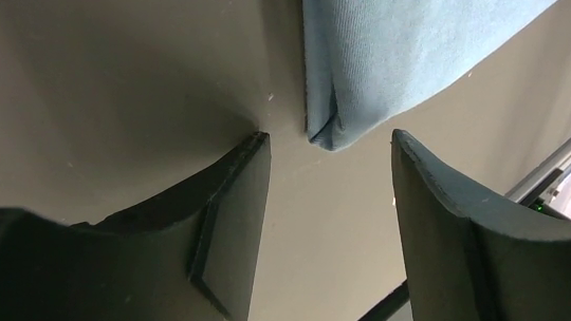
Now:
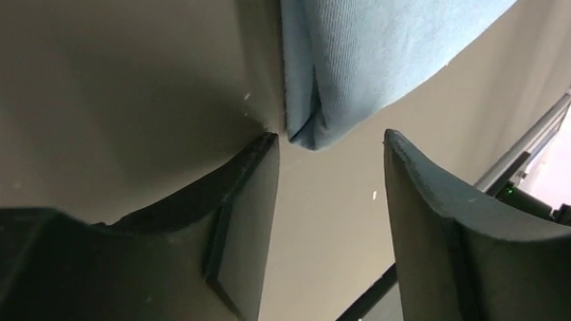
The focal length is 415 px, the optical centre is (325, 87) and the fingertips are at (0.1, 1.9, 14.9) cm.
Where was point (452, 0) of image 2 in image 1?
[467, 13]
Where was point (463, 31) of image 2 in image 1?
[481, 42]
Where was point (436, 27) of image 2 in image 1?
[451, 38]
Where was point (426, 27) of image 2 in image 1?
[441, 38]
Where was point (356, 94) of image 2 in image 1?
[370, 98]
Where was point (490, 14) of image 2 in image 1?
[509, 27]
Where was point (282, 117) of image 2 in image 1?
[303, 119]
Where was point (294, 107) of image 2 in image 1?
[314, 109]
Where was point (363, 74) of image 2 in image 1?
[376, 80]
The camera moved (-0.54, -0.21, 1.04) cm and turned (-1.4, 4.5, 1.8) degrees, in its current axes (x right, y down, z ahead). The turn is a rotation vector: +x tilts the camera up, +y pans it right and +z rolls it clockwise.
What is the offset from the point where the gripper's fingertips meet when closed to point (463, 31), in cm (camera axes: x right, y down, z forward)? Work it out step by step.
In image 1: (481, 42)
Lens distortion: small
With the camera's turn undone = (481, 42) rotated by (1.4, -4.5, -1.8) degrees = (444, 29)
Parallax in x = 444 − 463 = -19 px
Pixels from centre = 444 − 325 = 119 px
Depth = (focal length × move right − pixels from centre × move ahead) / parallax = (415 × (-0.54) − 119 × 1.04) / (-19) = (-224.1 − 123.76) / (-19) = -347.86 / (-19) = 18.3 cm
Right of the camera = (x − centre x) × depth / focal length = (463 − 325) × 18.3 / 415 = 6.1 cm
Down from the camera = (y − centre y) × depth / focal length = (31 − 87) × 18.3 / 415 = -2.5 cm
Offset = (right, down, depth) − fingertips = (6.1, -2.5, 18.3) − (0.1, 1.9, 14.9) = (6.0, -4.4, 3.4) cm
Would the fingertips close on that exact spot? no
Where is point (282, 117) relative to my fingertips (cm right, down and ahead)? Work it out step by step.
In image 1: (303, 119)
Lens distortion: small
With the camera's turn undone = (303, 119) rotated by (1.4, -4.5, -1.8) degrees = (271, 110)
Parallax in x = 271 − 282 = -11 px
Pixels from centre = 271 − 325 = -54 px
Depth = (focal length × move right − pixels from centre × move ahead) / parallax = (415 × (-0.54) − (-54) × 1.04) / (-11) = (-224.1 − (-56.16)) / (-11) = -167.94 / (-11) = 15.3 cm
Right of the camera = (x − centre x) × depth / focal length = (282 − 325) × 15.3 / 415 = -1.6 cm
Down from the camera = (y − centre y) × depth / focal length = (117 − 87) × 15.3 / 415 = 1.1 cm
Offset = (right, down, depth) − fingertips = (-1.6, 1.1, 15.3) − (0.1, 1.9, 14.9) = (-1.7, -0.8, 0.4) cm
Would the fingertips close on that exact spot? maybe
